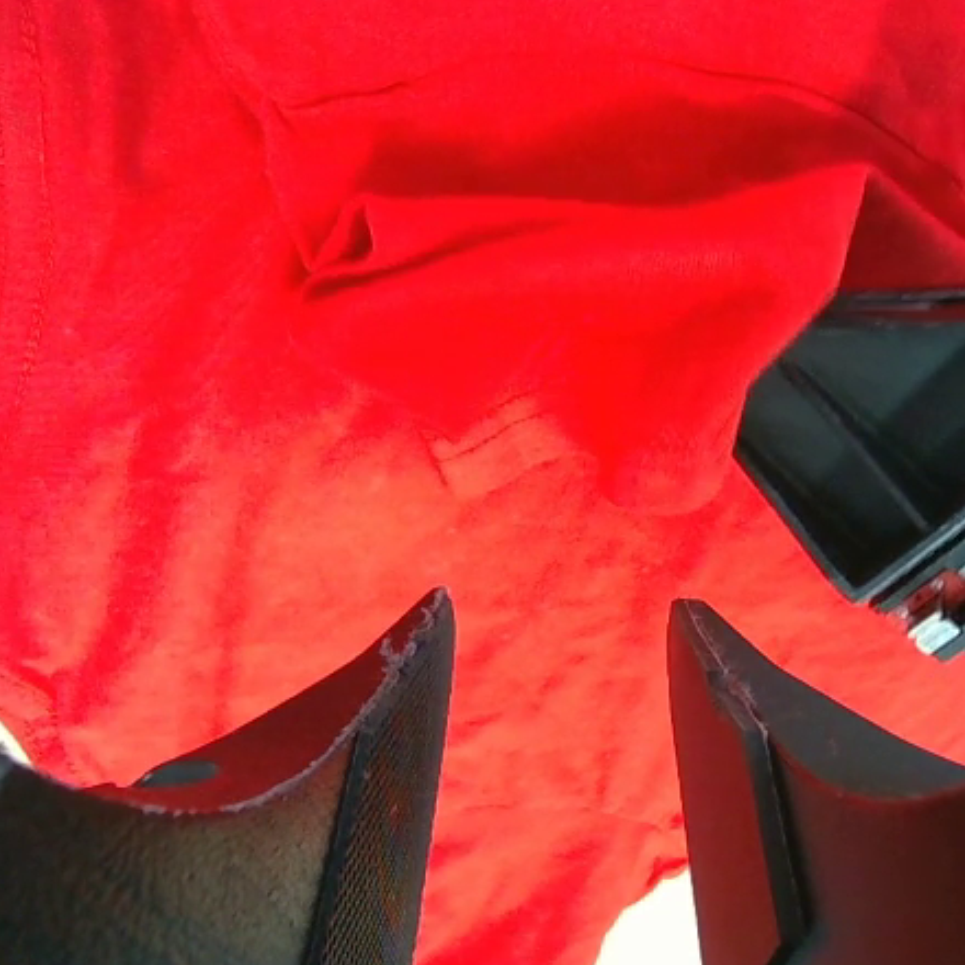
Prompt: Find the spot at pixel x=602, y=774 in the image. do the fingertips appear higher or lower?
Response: higher

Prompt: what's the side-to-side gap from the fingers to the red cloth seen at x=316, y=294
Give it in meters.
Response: 0.052 meters left

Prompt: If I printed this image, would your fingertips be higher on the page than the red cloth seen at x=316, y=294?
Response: no

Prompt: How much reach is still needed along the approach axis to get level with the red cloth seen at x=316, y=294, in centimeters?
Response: 6.6 centimeters

